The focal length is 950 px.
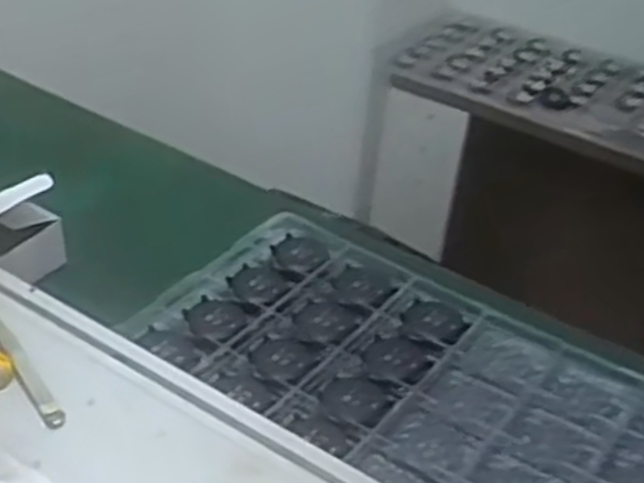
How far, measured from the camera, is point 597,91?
1.36 m

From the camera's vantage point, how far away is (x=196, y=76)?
5.847ft

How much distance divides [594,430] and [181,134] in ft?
4.23

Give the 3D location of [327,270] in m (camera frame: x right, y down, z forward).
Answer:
(0.005, 0.026, 0.859)

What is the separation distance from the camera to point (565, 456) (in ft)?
2.27

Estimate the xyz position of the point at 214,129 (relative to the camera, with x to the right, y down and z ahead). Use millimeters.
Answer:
(-204, -211, 1809)

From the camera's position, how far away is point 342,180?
1.69m

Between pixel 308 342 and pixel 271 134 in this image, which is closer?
pixel 308 342

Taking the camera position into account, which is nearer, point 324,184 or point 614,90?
point 614,90

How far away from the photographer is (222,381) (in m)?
0.72

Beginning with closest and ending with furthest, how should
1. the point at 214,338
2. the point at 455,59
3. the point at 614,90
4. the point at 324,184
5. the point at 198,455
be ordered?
the point at 198,455
the point at 214,338
the point at 614,90
the point at 455,59
the point at 324,184

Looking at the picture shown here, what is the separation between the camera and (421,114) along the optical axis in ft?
4.73

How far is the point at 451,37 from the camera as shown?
1.58 m

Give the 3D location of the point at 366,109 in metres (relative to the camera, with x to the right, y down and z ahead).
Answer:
(0.073, -0.215, 1.577)

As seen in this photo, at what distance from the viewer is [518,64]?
4.715 ft

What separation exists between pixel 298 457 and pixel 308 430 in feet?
0.57

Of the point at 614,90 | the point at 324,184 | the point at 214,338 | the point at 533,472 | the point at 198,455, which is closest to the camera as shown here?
the point at 198,455

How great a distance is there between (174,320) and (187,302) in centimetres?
2.4

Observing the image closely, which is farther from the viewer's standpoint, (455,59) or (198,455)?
(455,59)

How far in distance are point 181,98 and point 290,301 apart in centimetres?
108.5

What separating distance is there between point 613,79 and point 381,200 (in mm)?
434

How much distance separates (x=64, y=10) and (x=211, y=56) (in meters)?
0.31

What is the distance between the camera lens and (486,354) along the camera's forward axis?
0.78 m
